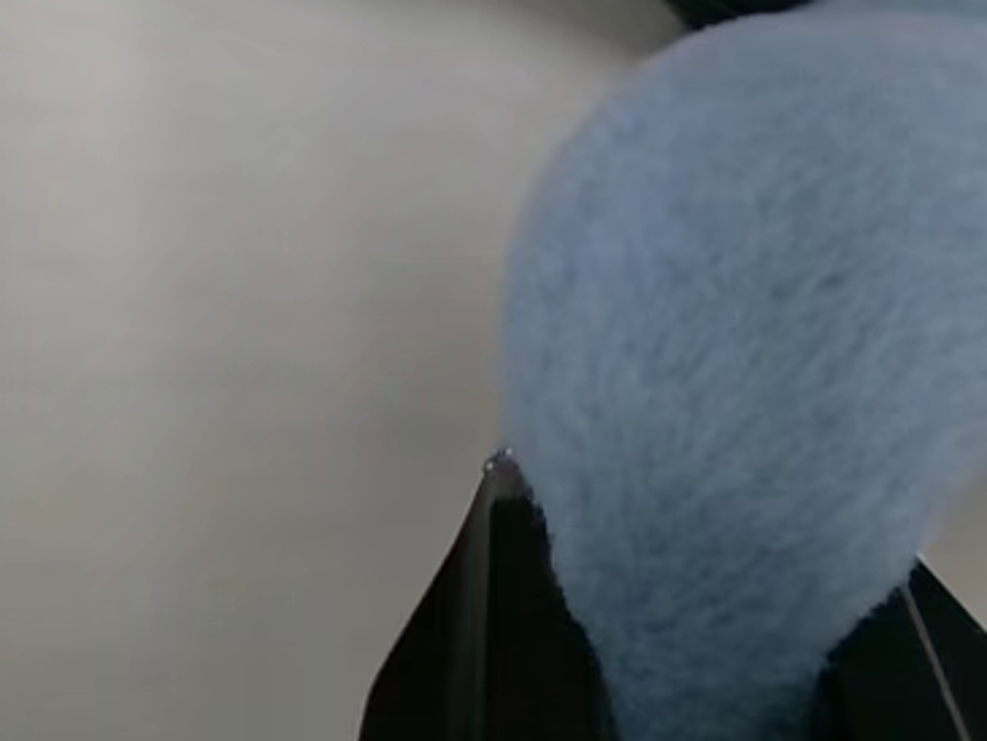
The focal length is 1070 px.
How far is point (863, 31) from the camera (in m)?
0.070
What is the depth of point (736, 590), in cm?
6.2
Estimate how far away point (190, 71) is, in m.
0.128
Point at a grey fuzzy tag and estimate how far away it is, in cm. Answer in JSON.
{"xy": [807, 342], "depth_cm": 6.1}
